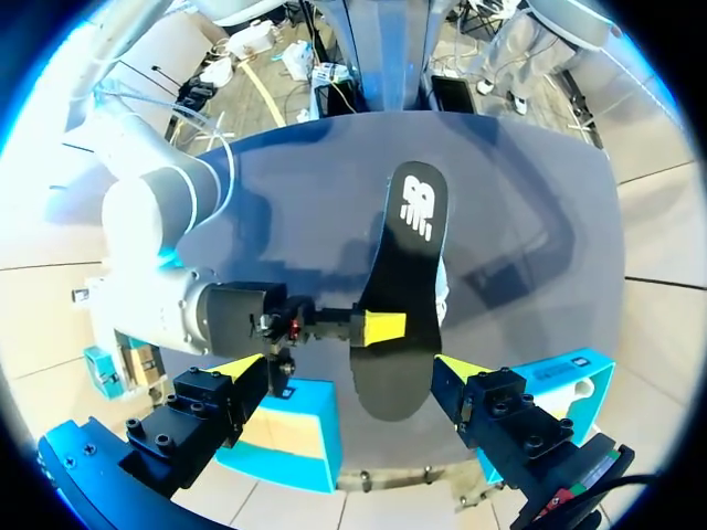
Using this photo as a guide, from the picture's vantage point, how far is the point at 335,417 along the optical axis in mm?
493

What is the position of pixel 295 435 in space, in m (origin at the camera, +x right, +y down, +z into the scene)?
(-0.160, 0.475, 0.537)

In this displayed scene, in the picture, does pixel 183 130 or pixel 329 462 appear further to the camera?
pixel 183 130

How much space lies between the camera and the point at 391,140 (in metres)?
0.470

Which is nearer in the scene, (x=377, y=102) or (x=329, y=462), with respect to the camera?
(x=329, y=462)

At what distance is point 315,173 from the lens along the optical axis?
1.635 ft

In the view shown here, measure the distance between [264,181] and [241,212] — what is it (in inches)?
3.83

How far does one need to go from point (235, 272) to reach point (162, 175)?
0.369 meters

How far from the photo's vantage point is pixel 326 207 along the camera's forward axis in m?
0.498

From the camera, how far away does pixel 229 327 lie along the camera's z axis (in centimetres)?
17.8

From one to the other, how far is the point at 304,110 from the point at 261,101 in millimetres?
456

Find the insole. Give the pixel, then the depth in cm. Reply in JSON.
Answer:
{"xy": [403, 276], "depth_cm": 19.9}

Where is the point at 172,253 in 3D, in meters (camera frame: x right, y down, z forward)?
(-0.223, -0.021, 0.230)

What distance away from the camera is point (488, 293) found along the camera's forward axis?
454mm

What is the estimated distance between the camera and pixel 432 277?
0.646ft

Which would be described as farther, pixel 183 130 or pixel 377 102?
pixel 183 130

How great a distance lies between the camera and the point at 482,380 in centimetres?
6.2

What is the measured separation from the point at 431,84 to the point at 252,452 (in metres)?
1.653
